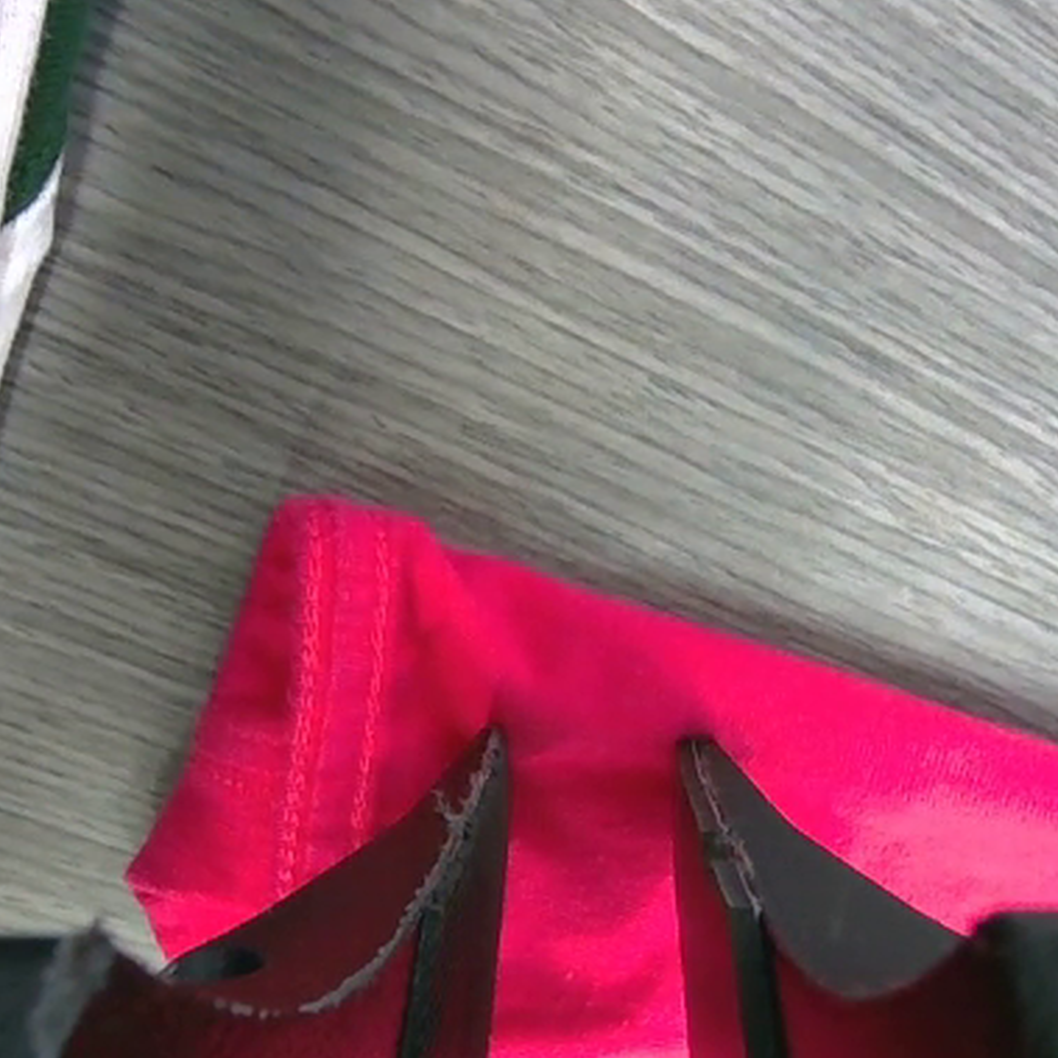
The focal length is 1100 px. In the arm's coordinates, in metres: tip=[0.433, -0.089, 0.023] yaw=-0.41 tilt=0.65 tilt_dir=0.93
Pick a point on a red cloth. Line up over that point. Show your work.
Red cloth: at (355, 651)
Going straight down, the gripper lands at: (595, 758)
Gap right in the picture: about -0.031 m
Gap up in the picture: about 0.017 m
Picture right, in the arm's axes = (cos(yaw), sin(yaw)) = (cos(-0.41), sin(-0.41)) = (0.917, -0.399)
Picture up, in the arm's axes = (-sin(yaw), cos(yaw)) = (0.399, 0.917)
Move = gap right * picture right + gap up * picture up = -0.031 * (0.917, -0.399) + 0.017 * (0.399, 0.917) = (-0.022, 0.028) m
Target = tip + move = (0.433, -0.089) + (-0.022, 0.028) = (0.411, -0.061) m
Length of the move = sqrt((-0.022)^2 + 0.028^2) = 0.036 m
Lined up already (within 0.02 m)? 0.036 >= 0.02, so no
